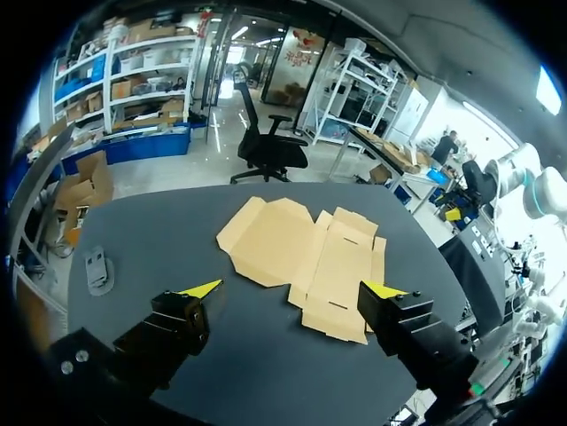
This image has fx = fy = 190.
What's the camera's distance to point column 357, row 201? roughly 25.3 in
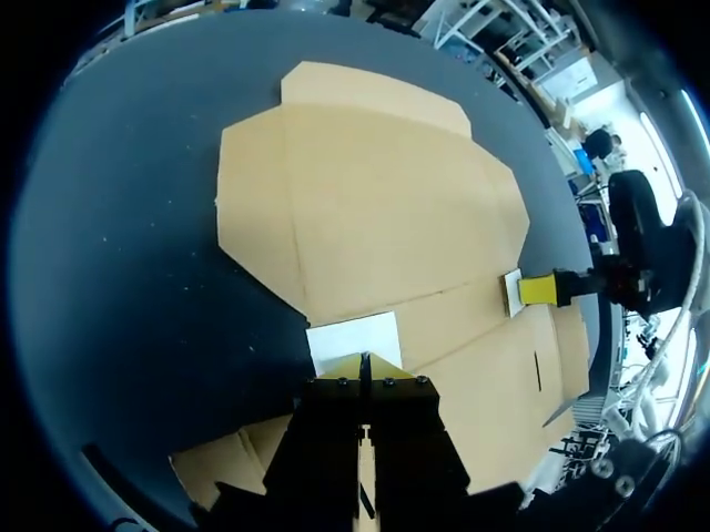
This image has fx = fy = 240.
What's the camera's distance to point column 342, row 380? roughly 3.2 in
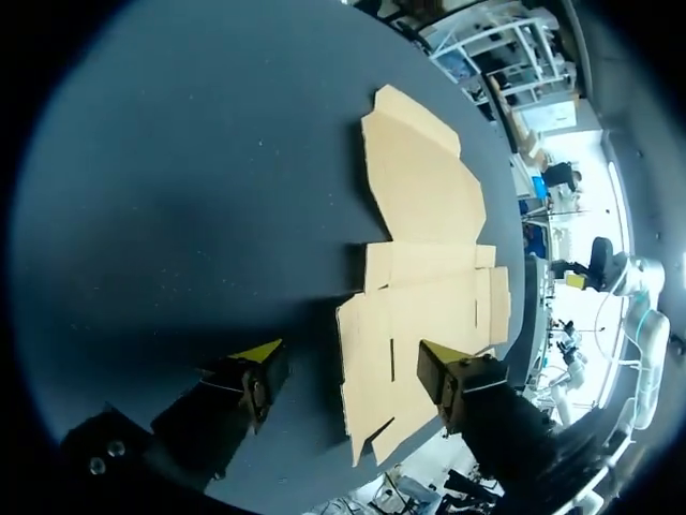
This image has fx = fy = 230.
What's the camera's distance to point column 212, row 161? roughly 4.2 in
